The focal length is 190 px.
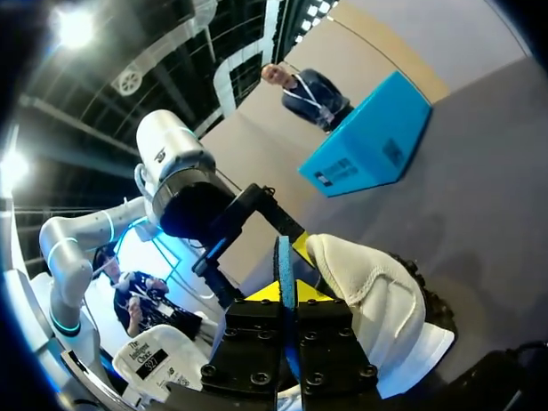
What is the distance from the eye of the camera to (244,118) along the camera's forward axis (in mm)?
1908

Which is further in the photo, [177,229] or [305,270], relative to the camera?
[305,270]

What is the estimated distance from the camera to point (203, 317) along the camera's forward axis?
1333 millimetres

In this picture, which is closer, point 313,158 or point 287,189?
point 313,158

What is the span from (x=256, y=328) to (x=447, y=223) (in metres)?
0.204

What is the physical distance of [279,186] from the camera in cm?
186.5

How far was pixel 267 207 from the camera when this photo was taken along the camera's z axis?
194 millimetres

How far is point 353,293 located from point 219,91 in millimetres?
6000

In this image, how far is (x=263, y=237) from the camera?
5.945 feet

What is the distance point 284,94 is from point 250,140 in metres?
0.702

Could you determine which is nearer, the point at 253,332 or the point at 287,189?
the point at 253,332

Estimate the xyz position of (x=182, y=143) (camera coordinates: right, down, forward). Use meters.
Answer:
(-0.125, -0.084, 0.224)

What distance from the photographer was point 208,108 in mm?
5039

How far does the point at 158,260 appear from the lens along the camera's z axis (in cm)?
151.6

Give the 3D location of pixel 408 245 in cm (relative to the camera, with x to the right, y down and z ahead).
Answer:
(15.5, 4.5, 17.3)

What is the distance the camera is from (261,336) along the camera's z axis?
0.204ft

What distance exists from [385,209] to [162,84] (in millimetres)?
5152
